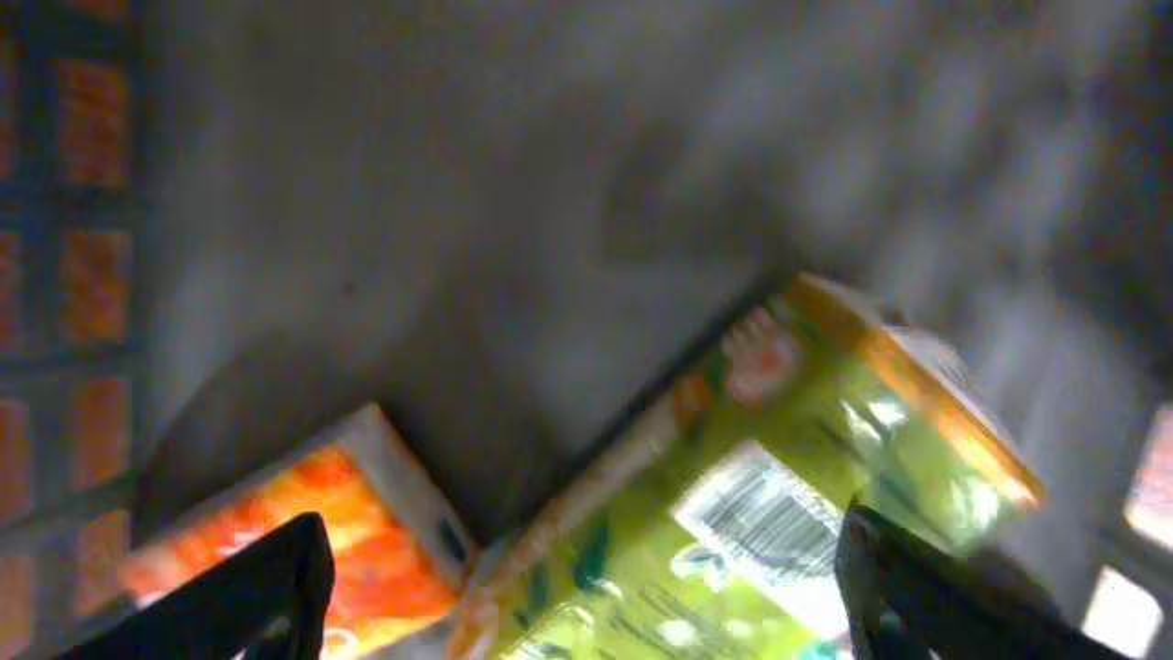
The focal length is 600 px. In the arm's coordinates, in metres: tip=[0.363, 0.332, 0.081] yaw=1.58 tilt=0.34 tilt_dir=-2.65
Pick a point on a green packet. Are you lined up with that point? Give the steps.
Green packet: at (669, 565)
Spot straight below the gripper: (606, 476)
Offset right in the picture ≈ 0.013 m
Offset up in the picture ≈ -0.010 m
Picture right, in the arm's axes = (cos(yaw), sin(yaw)) = (cos(1.58), sin(1.58)) = (-0.009, 1.000)
Picture up, in the arm's axes = (-sin(yaw), cos(yaw)) = (-1.000, -0.009)
Move = offset right · picture right + offset up · picture up = 0.013 · (-0.009, 1.000) + (-0.010) · (-1.000, -0.009) = (0.010, 0.013) m
Target = tip + move = (0.363, 0.332) + (0.010, 0.013) = (0.373, 0.345) m
Length of the move = √(0.010² + 0.013²) = 0.016 m
Lined up (within 0.02 m)? 0.016 < 0.02, so yes
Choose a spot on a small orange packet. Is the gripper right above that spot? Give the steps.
Small orange packet: at (356, 479)
Spot straight below the gripper: (606, 476)
Offset right in the picture ≈ -0.060 m
Offset up in the picture ≈ -0.007 m
Picture right, in the arm's axes = (cos(yaw), sin(yaw)) = (cos(1.58), sin(1.58)) = (-0.009, 1.000)
Picture up, in the arm's axes = (-sin(yaw), cos(yaw)) = (-1.000, -0.009)
Move = offset right · picture right + offset up · picture up = -0.060 · (-0.009, 1.000) + (-0.007) · (-1.000, -0.009) = (0.008, -0.060) m
Target = tip + move = (0.363, 0.332) + (0.008, -0.060) = (0.371, 0.272) m
Length of the move = √(0.008² + (-0.060)²) = 0.061 m
Lined up (within 0.02 m)? 0.061 ≥ 0.02, so no
